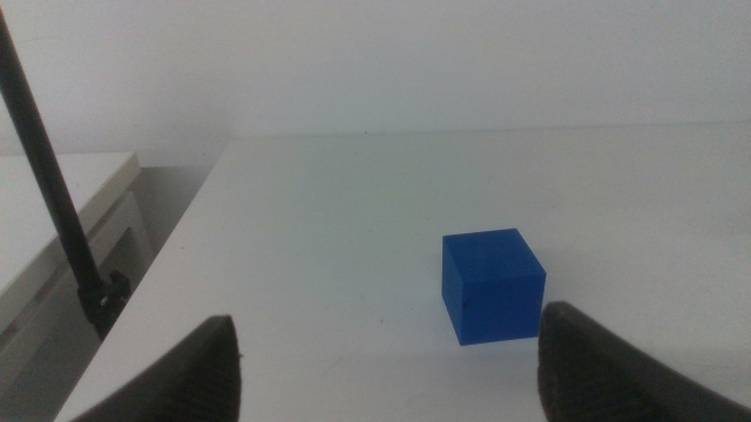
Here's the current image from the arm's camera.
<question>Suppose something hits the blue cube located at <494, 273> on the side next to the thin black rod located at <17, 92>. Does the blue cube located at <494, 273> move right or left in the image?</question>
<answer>Right.</answer>
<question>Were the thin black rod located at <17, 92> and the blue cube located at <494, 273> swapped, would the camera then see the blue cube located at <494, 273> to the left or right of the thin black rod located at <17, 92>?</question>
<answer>Left.</answer>
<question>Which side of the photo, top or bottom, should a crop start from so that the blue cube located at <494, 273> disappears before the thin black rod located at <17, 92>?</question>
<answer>Bottom.</answer>
